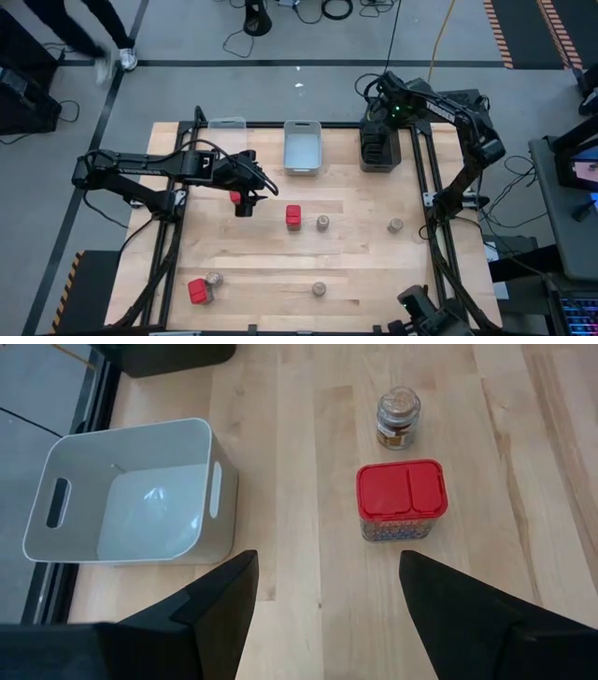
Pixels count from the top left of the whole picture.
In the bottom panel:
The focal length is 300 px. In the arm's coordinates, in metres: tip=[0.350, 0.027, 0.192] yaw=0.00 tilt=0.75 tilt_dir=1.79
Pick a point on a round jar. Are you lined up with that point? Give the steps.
Round jar: pixel (398, 416)
Where the gripper would land if it went straight down: (354, 608)
Offset right in the picture ≈ 0.053 m
Offset up in the picture ≈ 0.165 m
Picture right, in the arm's axes = (cos(yaw), sin(yaw)) = (cos(0.00), sin(0.00)) = (1.000, 0.000)
Picture up, in the arm's axes = (-sin(yaw), cos(yaw)) = (0.000, 1.000)
Move = offset right · picture right + offset up · picture up = 0.053 · (1.000, 0.000) + 0.165 · (0.000, 1.000) = (0.053, 0.165) m
Target = tip + move = (0.350, 0.027) + (0.053, 0.165) = (0.403, 0.192) m
Length of the move = √(0.053² + 0.165²) = 0.173 m
Lined up (within 0.02 m)? 0.173 ≥ 0.02, so no
